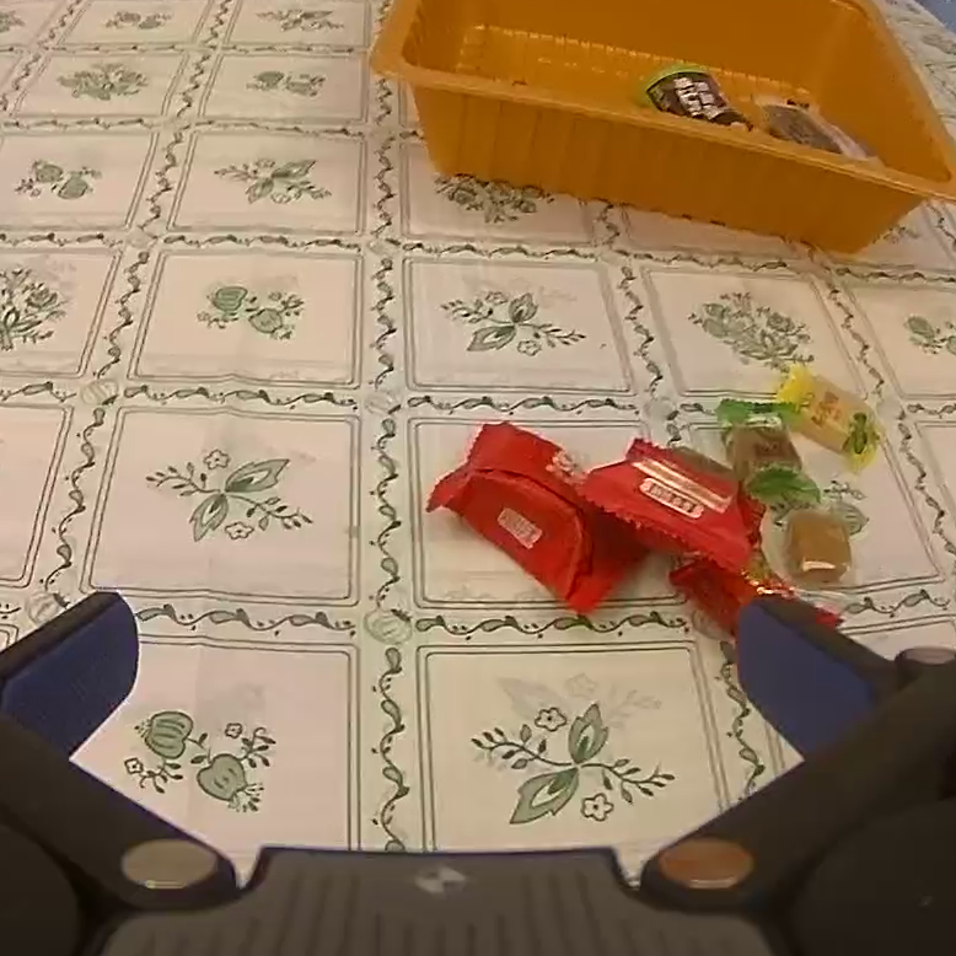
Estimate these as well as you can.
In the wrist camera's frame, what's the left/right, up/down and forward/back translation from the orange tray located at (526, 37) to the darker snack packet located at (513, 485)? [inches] Left 1 inch, down 9 inches and back 10 inches
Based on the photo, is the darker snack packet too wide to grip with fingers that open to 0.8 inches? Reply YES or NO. YES
